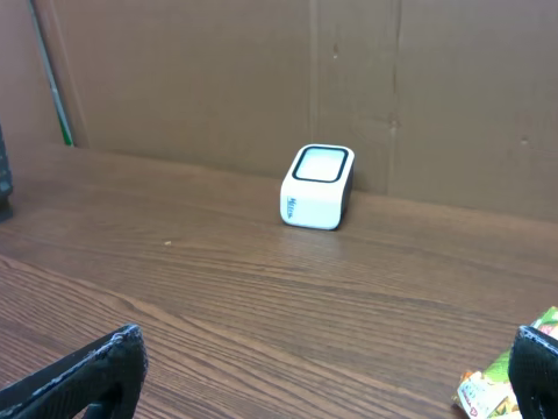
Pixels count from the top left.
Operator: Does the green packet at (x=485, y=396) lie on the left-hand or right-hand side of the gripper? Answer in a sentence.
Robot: To line up with the green packet at (x=485, y=396), the gripper must shift right.
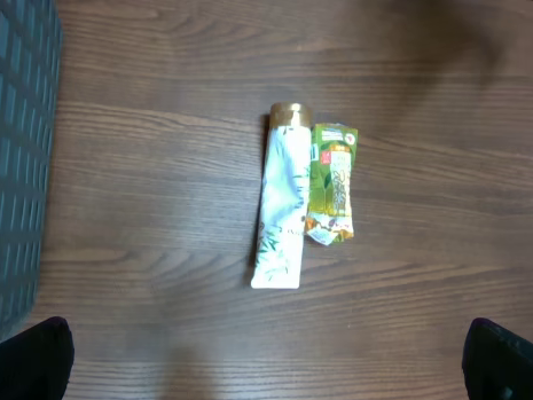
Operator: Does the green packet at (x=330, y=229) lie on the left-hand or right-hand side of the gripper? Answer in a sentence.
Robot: To line up with the green packet at (x=330, y=229), the gripper must shift right.
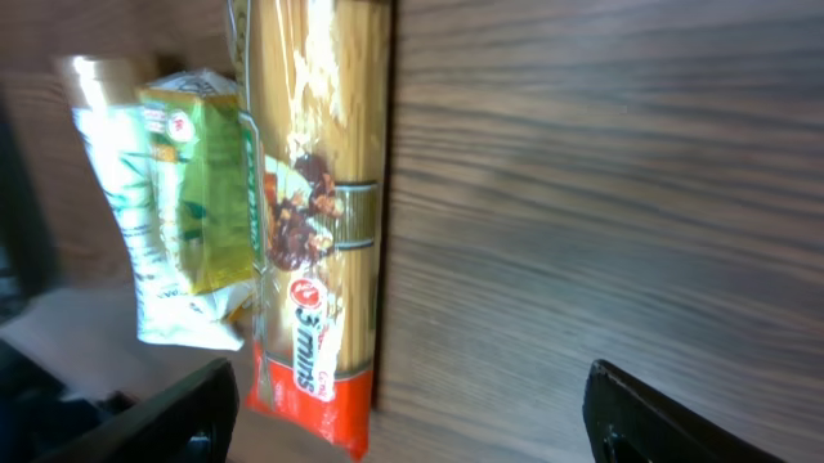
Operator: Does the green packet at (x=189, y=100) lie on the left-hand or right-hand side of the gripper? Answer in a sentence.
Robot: To line up with the green packet at (x=189, y=100), the gripper must shift left.
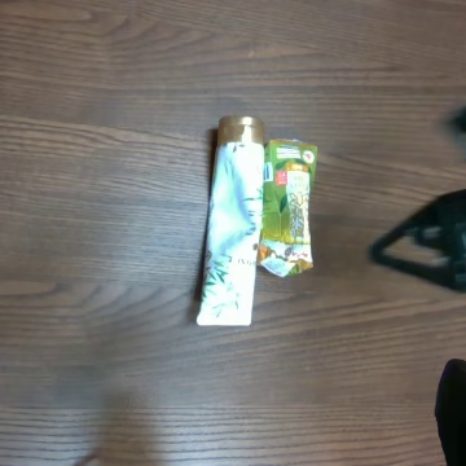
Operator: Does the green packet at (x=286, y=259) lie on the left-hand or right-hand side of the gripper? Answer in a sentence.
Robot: To line up with the green packet at (x=286, y=259), the gripper must shift right.
